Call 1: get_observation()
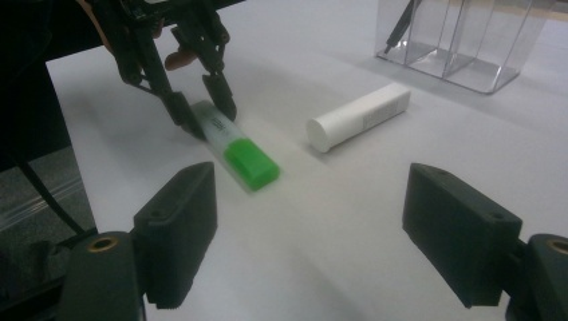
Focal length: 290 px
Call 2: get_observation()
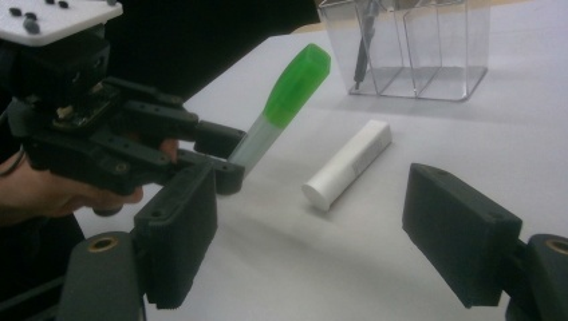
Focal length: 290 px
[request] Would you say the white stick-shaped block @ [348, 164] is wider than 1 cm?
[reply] yes
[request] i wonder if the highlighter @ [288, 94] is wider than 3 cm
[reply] no
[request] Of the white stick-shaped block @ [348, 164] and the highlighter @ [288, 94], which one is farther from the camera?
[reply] white stick-shaped block
